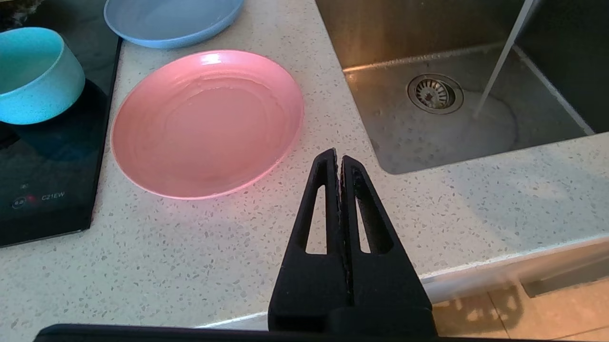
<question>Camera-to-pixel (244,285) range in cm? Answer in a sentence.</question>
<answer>The z-distance from the camera to pixel (244,285) is 26.1 cm.</answer>
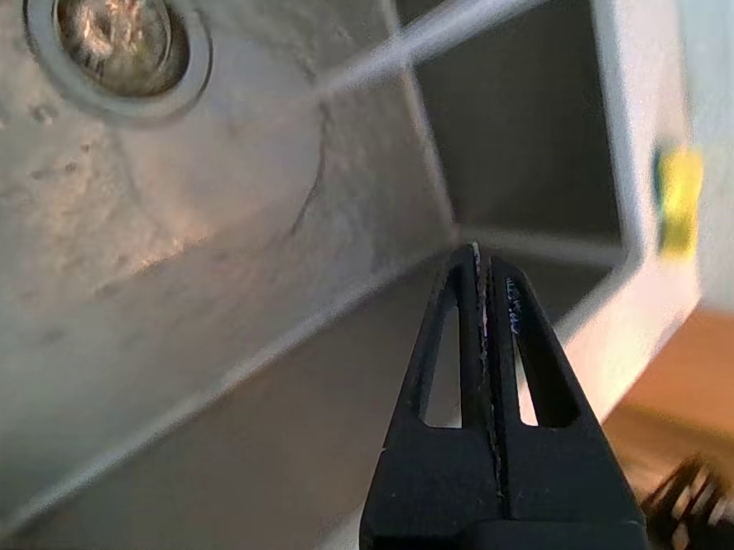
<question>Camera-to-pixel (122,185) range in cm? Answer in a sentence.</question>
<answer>The z-distance from the camera to pixel (122,185) is 41.0 cm.</answer>
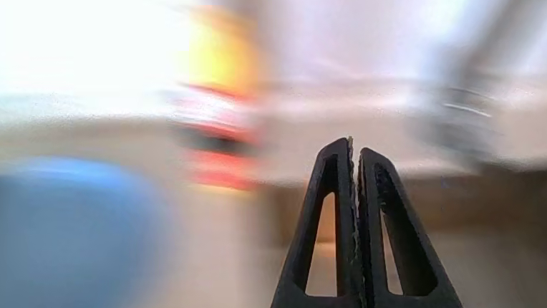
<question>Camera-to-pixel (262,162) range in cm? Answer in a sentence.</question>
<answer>The z-distance from the camera to pixel (262,162) is 56.9 cm.</answer>
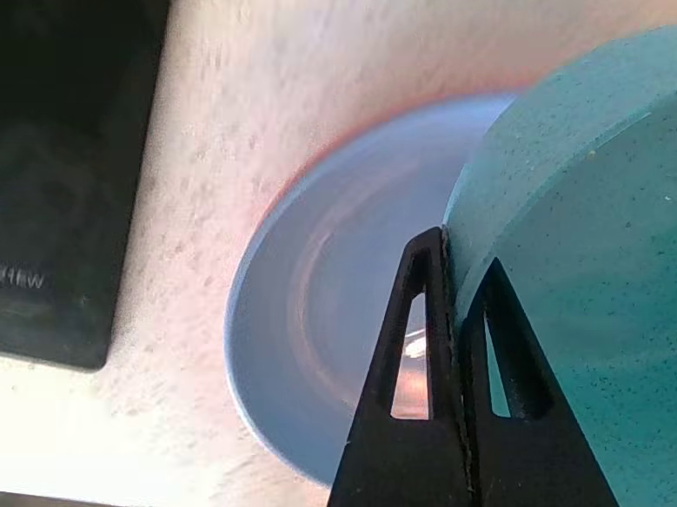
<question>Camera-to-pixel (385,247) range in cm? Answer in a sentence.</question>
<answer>The z-distance from the camera to pixel (385,247) is 24.2 cm.</answer>
